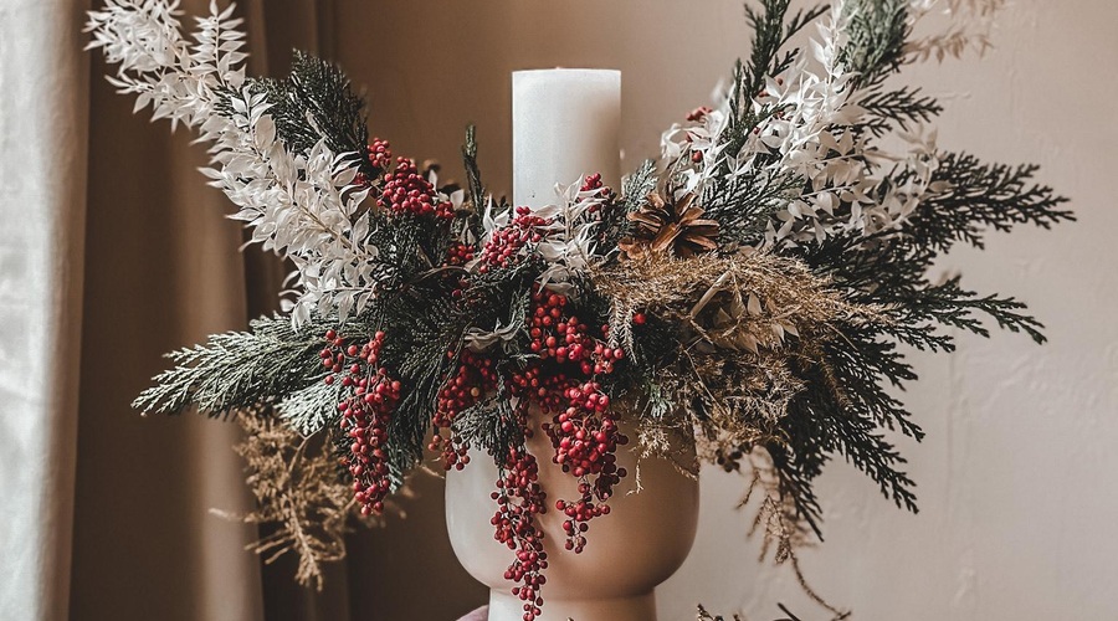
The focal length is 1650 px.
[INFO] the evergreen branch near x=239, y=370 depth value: 108.4 centimeters
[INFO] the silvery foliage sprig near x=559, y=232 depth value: 102.7 centimeters
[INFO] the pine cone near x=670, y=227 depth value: 102.3 centimeters
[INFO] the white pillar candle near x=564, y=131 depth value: 108.9 centimeters
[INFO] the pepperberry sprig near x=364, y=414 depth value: 100.7 centimeters
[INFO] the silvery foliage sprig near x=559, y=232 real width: 6.4 centimeters
